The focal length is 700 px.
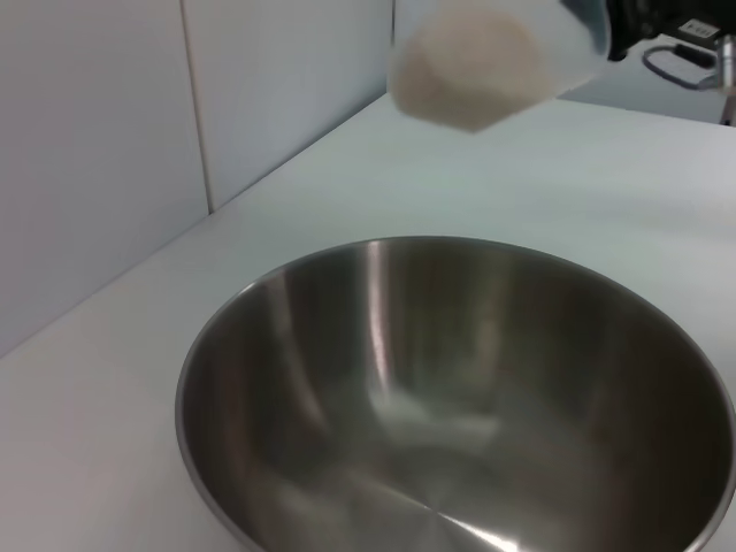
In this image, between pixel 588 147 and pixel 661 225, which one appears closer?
pixel 661 225

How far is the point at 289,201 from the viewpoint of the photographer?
1.977ft

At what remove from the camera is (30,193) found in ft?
1.38

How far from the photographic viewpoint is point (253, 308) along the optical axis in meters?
0.34

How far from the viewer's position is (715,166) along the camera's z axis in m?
0.66

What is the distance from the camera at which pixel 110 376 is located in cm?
41.9

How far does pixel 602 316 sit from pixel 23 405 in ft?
1.04

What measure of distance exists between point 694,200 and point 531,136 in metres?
0.18

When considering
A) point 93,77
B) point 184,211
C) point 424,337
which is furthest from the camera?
point 184,211

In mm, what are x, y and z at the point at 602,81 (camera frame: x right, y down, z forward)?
(271, -223, 794)

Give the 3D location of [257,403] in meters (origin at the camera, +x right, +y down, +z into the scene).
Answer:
(-0.050, 0.060, 0.340)

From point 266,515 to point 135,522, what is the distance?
0.212ft

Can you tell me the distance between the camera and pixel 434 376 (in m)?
0.39

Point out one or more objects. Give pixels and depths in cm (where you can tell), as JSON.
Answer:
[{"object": "pale panelled wall", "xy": [105, 138], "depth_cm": 46.0}, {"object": "cup", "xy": [489, 59]}]

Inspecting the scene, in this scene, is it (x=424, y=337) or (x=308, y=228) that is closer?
(x=424, y=337)

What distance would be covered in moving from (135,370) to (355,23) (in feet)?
1.53

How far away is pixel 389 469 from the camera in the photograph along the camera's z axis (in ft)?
1.17

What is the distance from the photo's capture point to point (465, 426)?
377 millimetres
